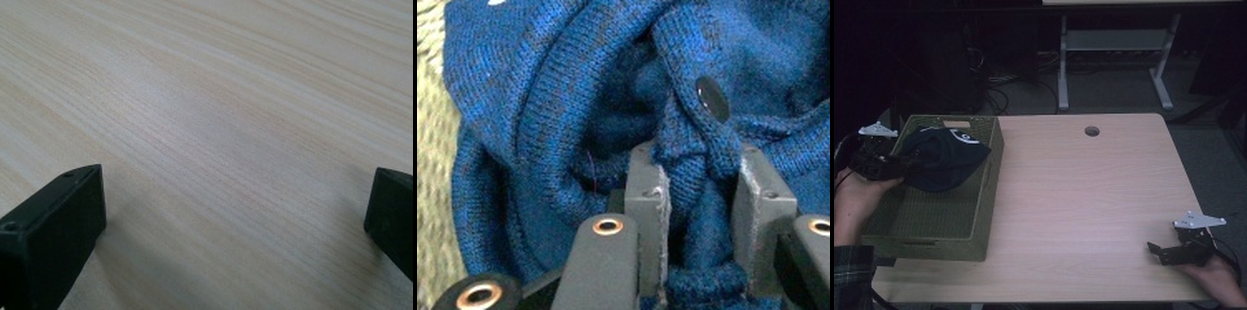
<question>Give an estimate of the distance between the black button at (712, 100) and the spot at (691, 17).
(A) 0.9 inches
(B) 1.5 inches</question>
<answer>(A)</answer>
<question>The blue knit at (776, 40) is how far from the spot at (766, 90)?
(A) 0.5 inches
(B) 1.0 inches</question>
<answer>(A)</answer>
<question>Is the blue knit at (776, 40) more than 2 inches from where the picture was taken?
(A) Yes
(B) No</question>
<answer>(A)</answer>
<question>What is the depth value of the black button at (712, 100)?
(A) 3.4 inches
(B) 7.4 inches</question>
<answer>(A)</answer>
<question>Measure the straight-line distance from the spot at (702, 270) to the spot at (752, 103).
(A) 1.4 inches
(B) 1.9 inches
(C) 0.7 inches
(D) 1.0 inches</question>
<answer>(B)</answer>
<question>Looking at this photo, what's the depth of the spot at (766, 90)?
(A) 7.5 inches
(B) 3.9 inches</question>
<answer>(B)</answer>
